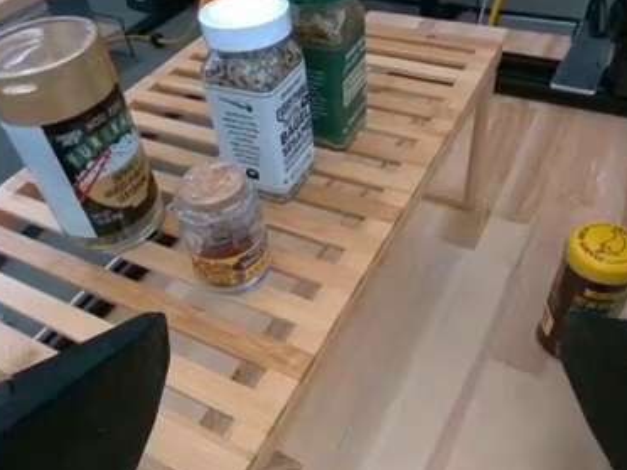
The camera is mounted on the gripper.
The photo places the surface at [181, 16] at a depth of 2.808 m.
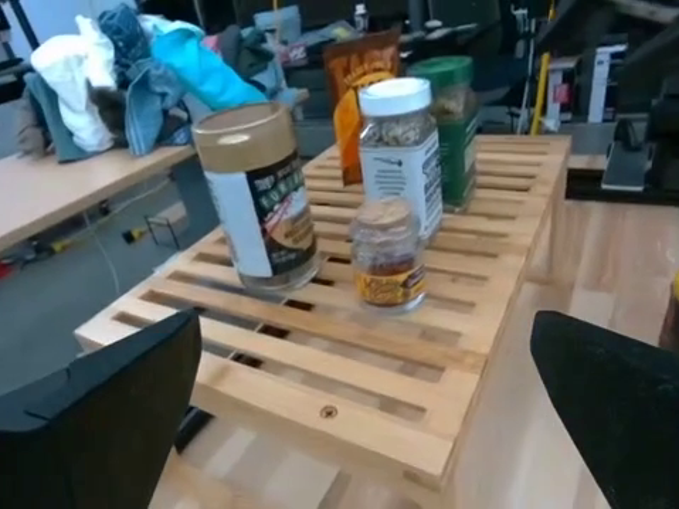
The photo places the surface at [511, 397] at a depth of 0.429 m.
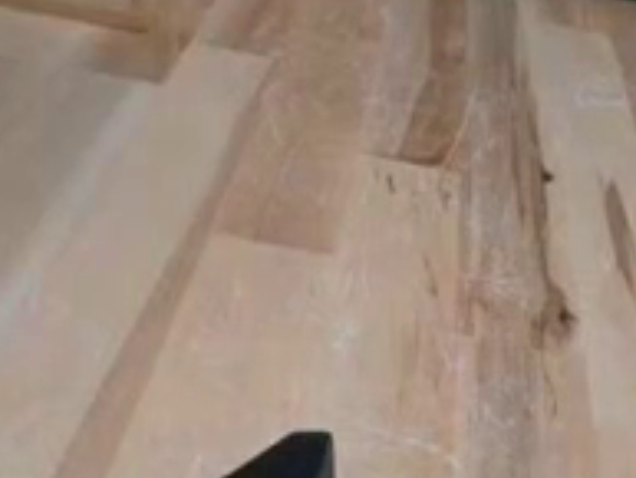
The photo places the surface at [443, 103] at a depth of 0.524 m.
